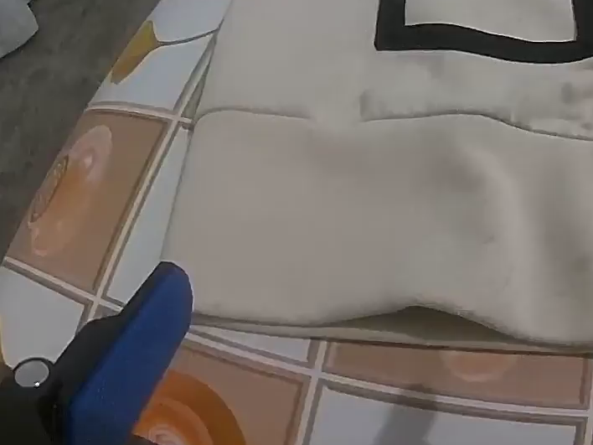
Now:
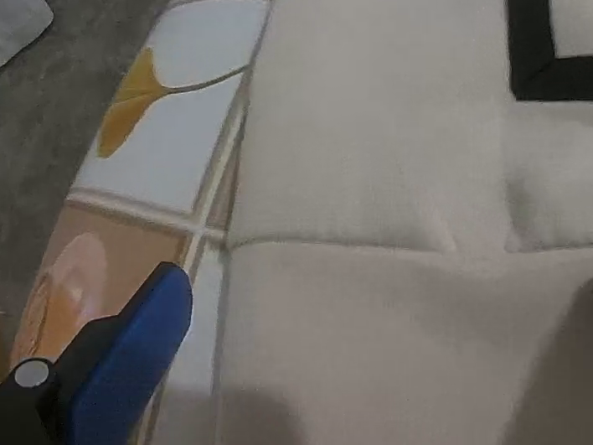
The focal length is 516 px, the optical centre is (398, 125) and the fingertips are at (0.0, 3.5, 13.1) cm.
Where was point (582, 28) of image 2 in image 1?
[426, 9]
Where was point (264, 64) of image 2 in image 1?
[226, 29]
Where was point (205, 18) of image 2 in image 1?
[190, 2]
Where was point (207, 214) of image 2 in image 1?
[182, 110]
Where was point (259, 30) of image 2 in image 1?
[224, 10]
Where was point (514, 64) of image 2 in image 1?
[378, 29]
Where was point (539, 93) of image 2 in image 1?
[391, 45]
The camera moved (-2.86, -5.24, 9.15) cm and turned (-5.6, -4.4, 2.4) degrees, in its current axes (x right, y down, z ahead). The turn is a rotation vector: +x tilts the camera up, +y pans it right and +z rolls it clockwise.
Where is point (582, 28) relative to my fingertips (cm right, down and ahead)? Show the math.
In image 1: (426, 9)
Lens distortion: too large to triangulate
Estimated depth ≈ 15.4 cm
Right of the camera ≈ 5.8 cm
Down from the camera ≈ -3.1 cm
Offset = (right, down, depth) - fingertips = (5.8, -3.1, 15.4) - (0.0, 3.5, 13.1) = (5.8, -6.6, 2.3) cm
Between the fingers? no
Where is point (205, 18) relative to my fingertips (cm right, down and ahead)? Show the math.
In image 1: (190, 2)
Lens distortion: too large to triangulate
Estimated depth ≈ 18.7 cm
Right of the camera ≈ -7.5 cm
Down from the camera ≈ -4.1 cm
Offset = (right, down, depth) - fingertips = (-7.5, -4.1, 18.7) - (0.0, 3.5, 13.1) = (-7.5, -7.6, 5.6) cm
Between the fingers? no
